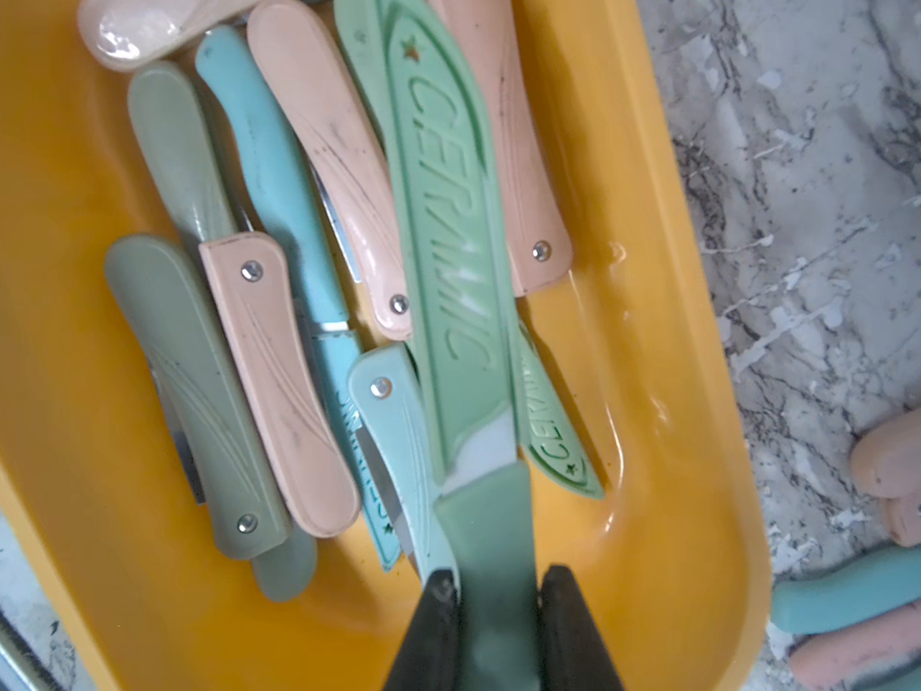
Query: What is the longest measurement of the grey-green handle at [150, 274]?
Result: 3.7 in
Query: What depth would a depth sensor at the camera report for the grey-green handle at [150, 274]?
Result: 5.4 in
